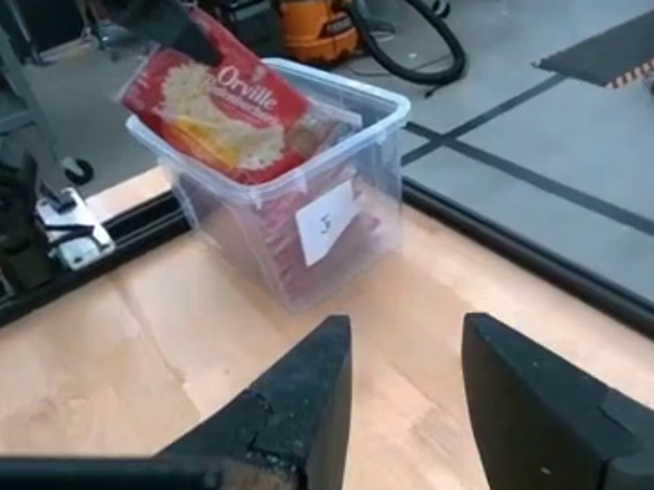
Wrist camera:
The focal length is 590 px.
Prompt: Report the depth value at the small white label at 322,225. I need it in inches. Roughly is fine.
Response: Roughly 20 inches

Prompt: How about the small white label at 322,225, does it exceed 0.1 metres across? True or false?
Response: False

